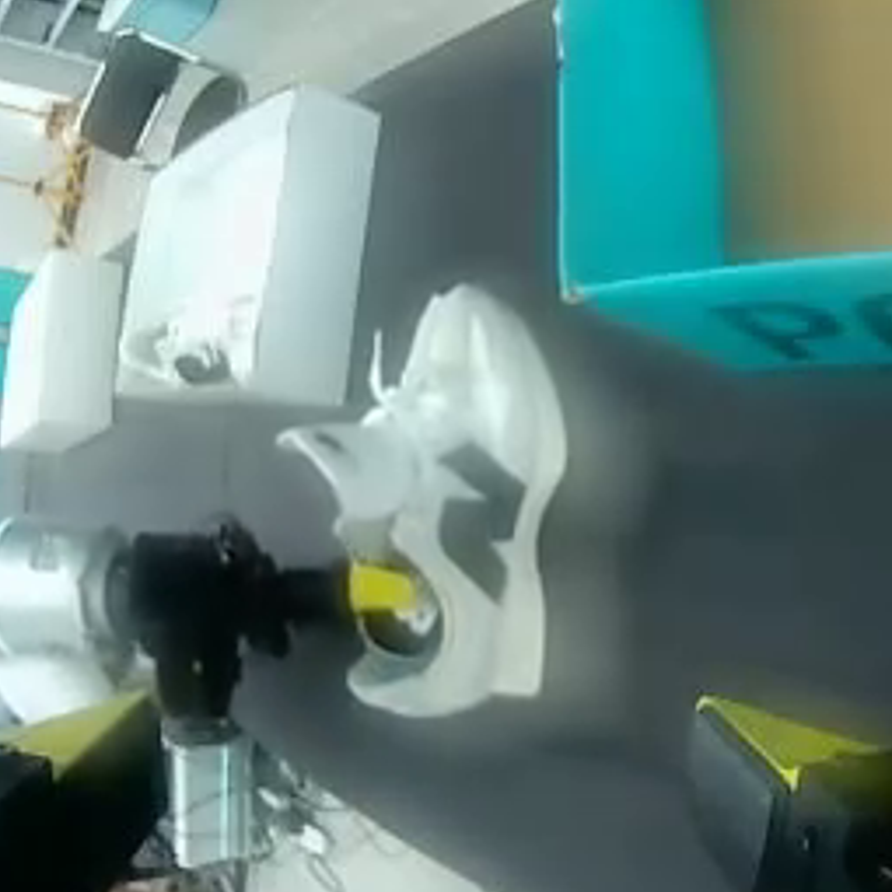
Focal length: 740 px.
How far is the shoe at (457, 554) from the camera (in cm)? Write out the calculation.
True size: about 22.5 cm
Edges: (404, 367), (497, 693)
Size in pixels = sqrt((497 - 404)^2 + (693 - 367)^2) = 339 px
Depth = focal length * true size / size in pixels = 740 * 22.5 / 339 = 49.1 cm
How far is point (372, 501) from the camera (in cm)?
41.1
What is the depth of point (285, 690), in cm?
70.5
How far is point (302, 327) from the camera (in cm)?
63.1
